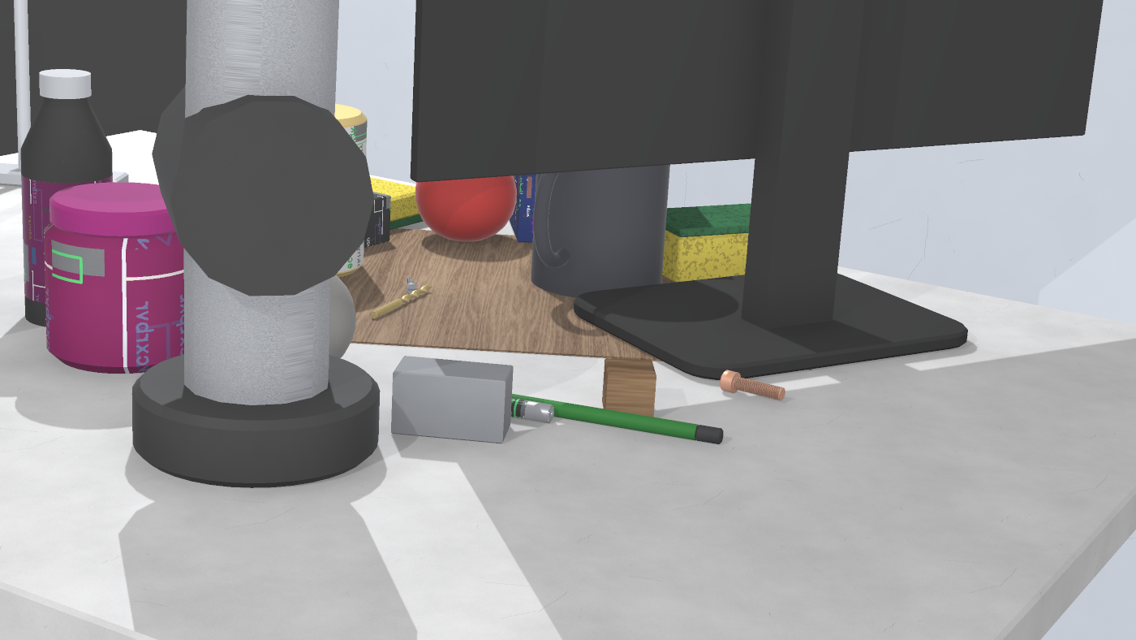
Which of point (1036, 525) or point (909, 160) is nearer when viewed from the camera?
point (1036, 525)

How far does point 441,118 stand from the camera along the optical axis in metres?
1.051

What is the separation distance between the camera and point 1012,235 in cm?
154.0

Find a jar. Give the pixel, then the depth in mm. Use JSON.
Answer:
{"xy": [113, 278], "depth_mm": 1042}

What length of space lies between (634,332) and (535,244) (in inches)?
4.29

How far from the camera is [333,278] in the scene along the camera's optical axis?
1.062 m

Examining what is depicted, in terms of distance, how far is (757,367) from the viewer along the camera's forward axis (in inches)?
43.94

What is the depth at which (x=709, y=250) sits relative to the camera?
1.316 m

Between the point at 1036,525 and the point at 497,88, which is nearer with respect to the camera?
the point at 1036,525

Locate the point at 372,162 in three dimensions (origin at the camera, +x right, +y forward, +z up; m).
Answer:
(-0.196, 1.869, 0.157)

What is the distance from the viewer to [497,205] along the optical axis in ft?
4.479

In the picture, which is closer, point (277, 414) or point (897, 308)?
point (277, 414)

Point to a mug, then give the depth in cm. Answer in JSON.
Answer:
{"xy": [599, 229], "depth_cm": 124.9}

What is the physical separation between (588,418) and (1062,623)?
2.389ft

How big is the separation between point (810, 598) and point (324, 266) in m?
0.278

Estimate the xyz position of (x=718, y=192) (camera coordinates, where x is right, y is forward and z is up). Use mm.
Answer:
(135, 1673, 114)

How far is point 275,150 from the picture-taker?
0.873 metres

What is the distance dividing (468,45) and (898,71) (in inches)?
12.59

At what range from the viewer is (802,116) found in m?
1.152
